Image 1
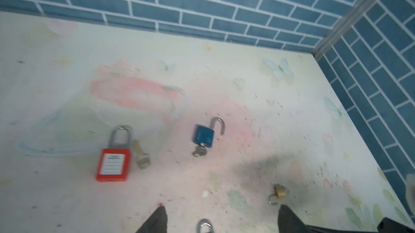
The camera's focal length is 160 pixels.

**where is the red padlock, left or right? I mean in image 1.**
left

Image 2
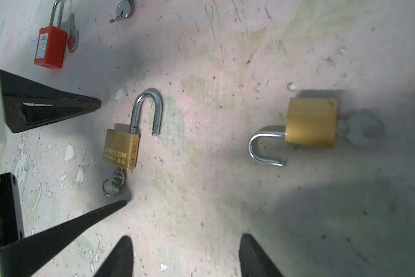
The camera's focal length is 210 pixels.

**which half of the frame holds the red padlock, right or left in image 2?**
left

